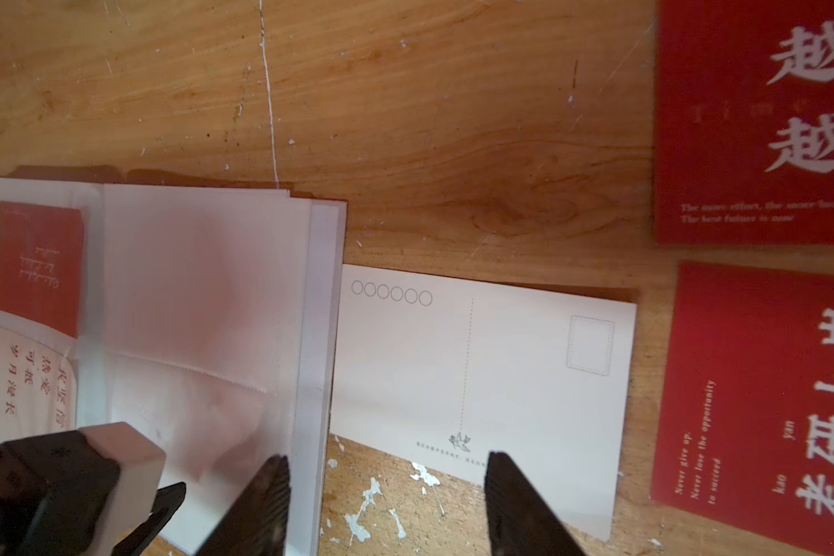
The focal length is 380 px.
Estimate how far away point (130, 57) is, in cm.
29.0
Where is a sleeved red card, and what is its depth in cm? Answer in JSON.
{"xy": [42, 232], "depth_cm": 31.5}
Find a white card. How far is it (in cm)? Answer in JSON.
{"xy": [473, 369], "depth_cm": 18.3}
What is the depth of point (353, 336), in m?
0.211
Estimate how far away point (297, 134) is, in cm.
22.6
